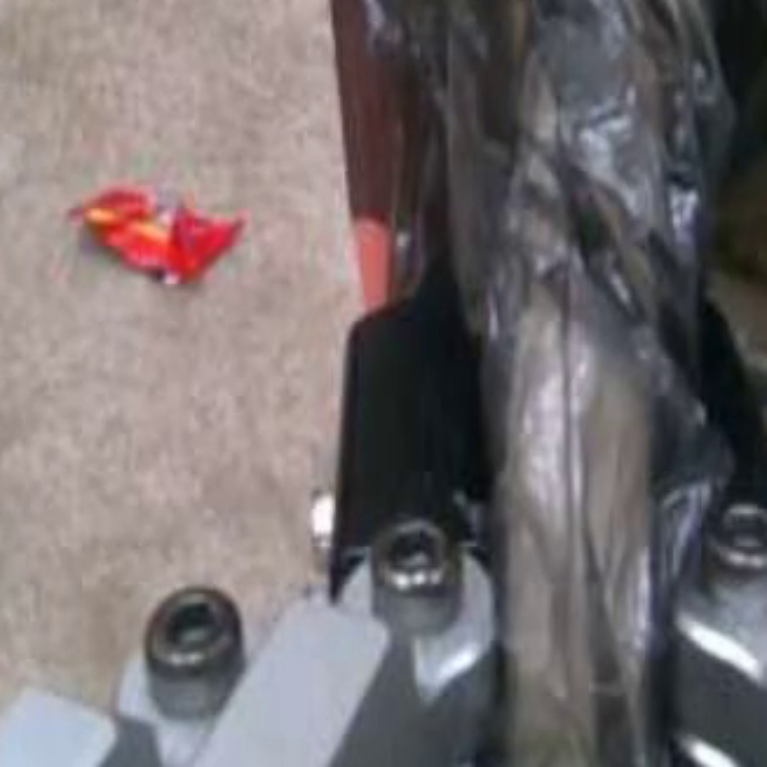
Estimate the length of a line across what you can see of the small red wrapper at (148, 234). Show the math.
Actual size ≈ 7.2 cm
Edge pixels: (71, 213), (222, 254)
Size in the image = √((222 - 71)² + (254 - 213)²) = 156 px
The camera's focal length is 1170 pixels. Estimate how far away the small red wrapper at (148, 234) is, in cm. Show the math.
Depth = focal length · actual size / size in the image = 1170 · 7.2 / 156 = 54.0 cm
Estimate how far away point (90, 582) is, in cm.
45.8
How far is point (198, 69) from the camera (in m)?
0.62
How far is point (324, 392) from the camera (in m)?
0.53
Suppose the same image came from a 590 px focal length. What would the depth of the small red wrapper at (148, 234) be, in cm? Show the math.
Depth = focal length · actual size / size in the image = 590 · 7.2 / 156 = 27.2 cm
